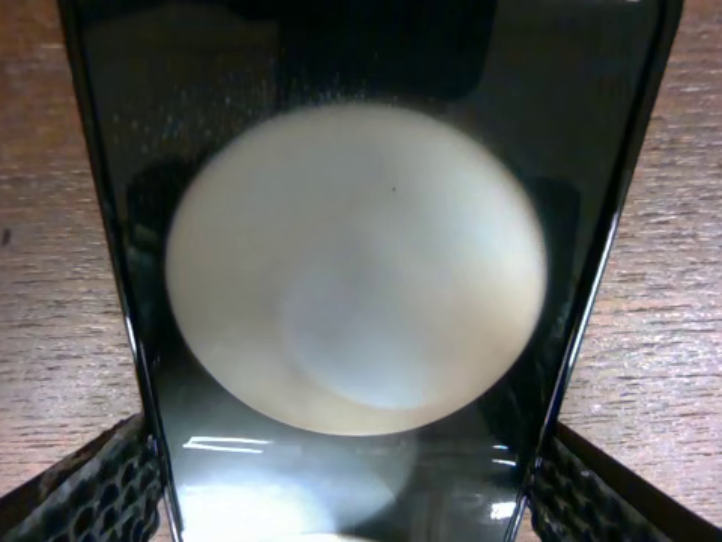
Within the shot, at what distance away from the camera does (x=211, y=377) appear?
80 millimetres

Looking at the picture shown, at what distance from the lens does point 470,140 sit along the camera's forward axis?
2.59 inches

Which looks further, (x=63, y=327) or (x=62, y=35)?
(x=63, y=327)

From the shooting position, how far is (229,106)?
2.52 inches

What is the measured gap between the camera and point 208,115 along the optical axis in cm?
6.4

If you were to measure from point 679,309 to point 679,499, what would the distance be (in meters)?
0.050

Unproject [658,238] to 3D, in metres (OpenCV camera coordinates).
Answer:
(0.047, -0.005, 0.077)

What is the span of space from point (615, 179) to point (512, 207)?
0.016 meters

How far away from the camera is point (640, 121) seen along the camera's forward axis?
0.222 feet

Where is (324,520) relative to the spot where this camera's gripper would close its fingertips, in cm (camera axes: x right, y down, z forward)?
(-0.6, 1.7, 0.4)

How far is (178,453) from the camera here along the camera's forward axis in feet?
0.294

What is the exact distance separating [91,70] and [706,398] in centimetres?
11.6

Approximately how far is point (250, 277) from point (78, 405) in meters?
0.052

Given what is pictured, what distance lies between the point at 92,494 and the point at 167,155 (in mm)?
48

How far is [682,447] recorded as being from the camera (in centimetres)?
9.8

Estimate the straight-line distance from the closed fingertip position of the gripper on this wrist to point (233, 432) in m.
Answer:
0.023

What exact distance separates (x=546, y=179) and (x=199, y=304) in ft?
0.178

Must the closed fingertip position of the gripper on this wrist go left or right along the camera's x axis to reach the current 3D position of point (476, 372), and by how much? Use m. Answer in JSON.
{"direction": "right", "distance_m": 0.021}

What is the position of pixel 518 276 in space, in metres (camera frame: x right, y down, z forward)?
(0.024, 0.001, 0.074)

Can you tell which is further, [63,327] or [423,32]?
[63,327]

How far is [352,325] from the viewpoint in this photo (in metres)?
0.074

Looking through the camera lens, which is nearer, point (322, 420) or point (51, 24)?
point (51, 24)

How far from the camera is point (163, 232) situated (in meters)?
0.070

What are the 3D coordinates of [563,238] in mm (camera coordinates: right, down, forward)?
(31, -5, 74)
